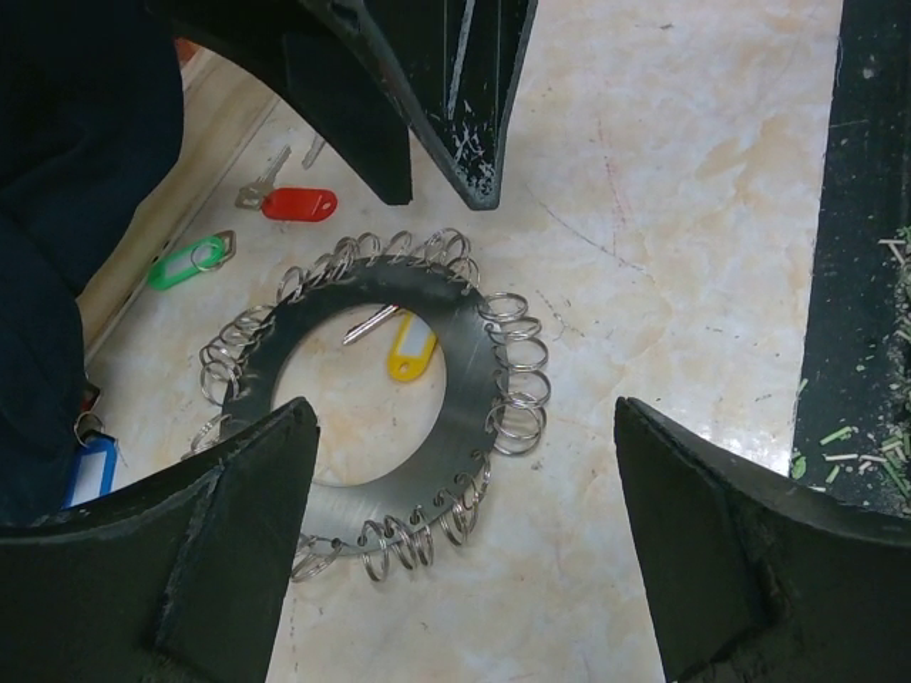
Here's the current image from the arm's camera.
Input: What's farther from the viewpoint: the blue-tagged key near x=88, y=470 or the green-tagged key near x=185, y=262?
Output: The green-tagged key.
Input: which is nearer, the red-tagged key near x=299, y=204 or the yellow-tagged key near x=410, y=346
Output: The yellow-tagged key.
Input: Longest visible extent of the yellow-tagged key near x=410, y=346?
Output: About 3.0 cm.
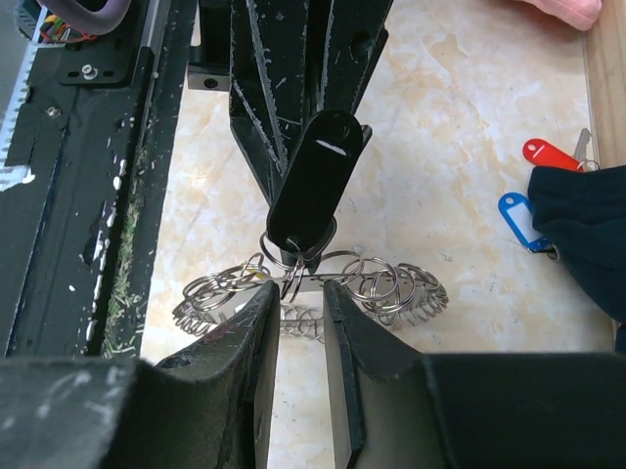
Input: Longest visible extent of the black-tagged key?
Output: About 5.2 cm.
